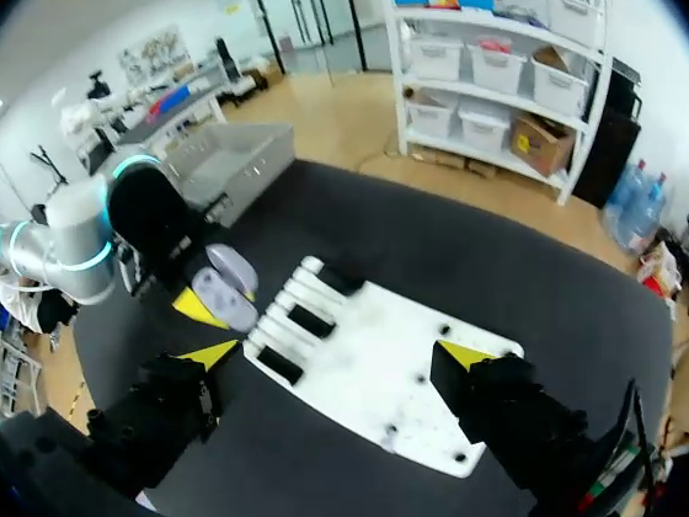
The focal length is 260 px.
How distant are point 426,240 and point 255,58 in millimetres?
4159

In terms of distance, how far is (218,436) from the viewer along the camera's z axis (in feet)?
0.770

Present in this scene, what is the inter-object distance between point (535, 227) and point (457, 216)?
1211 mm

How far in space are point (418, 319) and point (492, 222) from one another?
189 mm

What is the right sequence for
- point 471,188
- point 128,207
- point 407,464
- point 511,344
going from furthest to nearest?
point 471,188
point 511,344
point 407,464
point 128,207

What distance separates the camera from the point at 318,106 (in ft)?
7.780

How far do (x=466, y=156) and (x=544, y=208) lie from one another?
61.6 cm

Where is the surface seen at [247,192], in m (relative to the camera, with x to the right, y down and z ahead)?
(-0.173, -0.118, 0.435)

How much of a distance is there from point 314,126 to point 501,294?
226.3cm

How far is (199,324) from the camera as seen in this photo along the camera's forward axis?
0.325 metres

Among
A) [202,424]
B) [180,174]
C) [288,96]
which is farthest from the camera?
[288,96]

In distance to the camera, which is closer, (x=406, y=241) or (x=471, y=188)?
(x=406, y=241)

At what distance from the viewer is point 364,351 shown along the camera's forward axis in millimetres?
267

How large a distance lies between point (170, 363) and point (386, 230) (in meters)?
0.324

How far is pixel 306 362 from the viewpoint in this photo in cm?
27.0

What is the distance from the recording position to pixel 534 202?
1.243 m

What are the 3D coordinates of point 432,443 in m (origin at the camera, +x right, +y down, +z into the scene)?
(0.086, 0.183, 0.198)

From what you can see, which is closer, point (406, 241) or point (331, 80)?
point (406, 241)

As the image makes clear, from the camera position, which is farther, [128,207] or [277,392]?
[277,392]

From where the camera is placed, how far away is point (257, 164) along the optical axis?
42.4cm

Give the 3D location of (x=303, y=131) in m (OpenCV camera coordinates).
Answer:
(-0.368, -1.130, 2.099)

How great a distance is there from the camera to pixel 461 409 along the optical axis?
0.070 m

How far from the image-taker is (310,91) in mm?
2695
